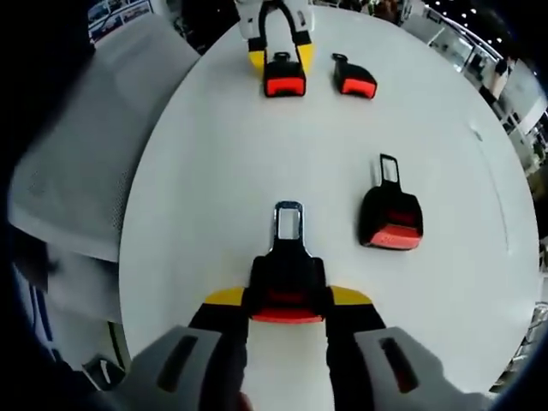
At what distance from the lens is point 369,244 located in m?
0.125

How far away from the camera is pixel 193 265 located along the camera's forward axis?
138 mm

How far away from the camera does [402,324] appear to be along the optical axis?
11.4 cm

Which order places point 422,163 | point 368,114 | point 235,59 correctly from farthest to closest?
point 235,59 > point 368,114 > point 422,163

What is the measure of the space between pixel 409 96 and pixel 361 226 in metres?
0.271

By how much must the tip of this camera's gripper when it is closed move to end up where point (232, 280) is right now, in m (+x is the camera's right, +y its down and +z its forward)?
(-0.042, -0.006, 0.008)

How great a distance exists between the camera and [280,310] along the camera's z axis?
0.102 m

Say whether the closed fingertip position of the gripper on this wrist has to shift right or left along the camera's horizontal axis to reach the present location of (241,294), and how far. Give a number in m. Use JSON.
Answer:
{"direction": "left", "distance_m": 0.026}

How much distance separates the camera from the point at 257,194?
6.11 inches

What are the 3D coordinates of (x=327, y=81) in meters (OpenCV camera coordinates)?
(0.069, -0.185, 0.208)

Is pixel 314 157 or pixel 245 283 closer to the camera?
pixel 245 283

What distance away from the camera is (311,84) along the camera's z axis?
205 mm

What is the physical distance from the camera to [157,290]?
0.130 m

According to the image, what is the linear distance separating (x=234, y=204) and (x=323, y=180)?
8.1 cm

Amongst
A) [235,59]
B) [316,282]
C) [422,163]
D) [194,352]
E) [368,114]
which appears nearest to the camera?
[194,352]

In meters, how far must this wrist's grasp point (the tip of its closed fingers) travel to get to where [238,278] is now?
0.038

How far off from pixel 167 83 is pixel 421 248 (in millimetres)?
451

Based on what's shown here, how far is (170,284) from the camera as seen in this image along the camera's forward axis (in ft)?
0.434

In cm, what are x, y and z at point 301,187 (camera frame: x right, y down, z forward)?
(1.9, -2.0, 15.6)

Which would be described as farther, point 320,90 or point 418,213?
point 320,90

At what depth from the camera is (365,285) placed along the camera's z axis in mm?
128

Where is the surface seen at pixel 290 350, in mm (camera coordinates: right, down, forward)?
(9, 113, 114)

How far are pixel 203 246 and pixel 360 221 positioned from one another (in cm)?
13.5

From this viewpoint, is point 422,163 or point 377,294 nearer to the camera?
point 377,294

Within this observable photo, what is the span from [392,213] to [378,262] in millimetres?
45

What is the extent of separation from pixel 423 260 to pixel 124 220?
0.323 m

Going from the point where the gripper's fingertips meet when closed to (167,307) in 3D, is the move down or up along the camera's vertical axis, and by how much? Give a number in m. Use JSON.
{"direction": "down", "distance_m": 0.028}
